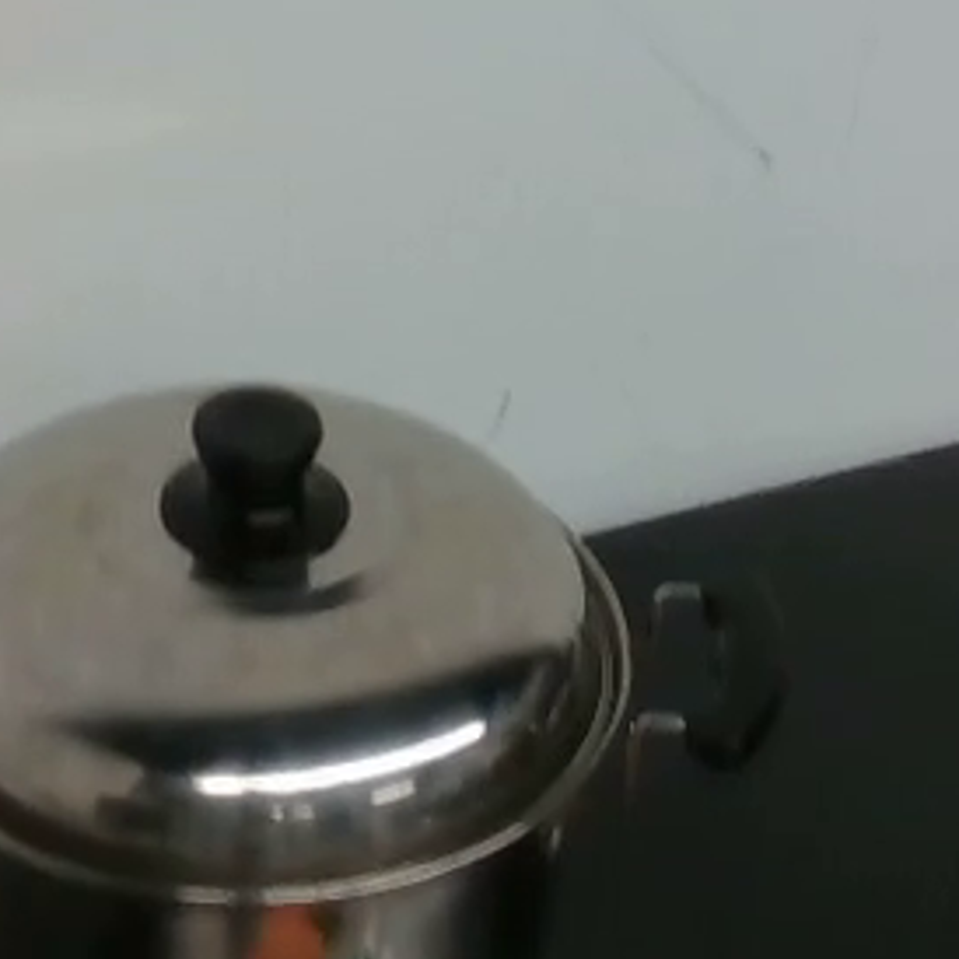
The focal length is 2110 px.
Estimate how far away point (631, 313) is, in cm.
85.0
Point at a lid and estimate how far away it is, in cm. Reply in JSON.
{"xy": [239, 635], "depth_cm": 53.1}
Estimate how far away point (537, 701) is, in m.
0.544
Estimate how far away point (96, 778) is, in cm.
50.7
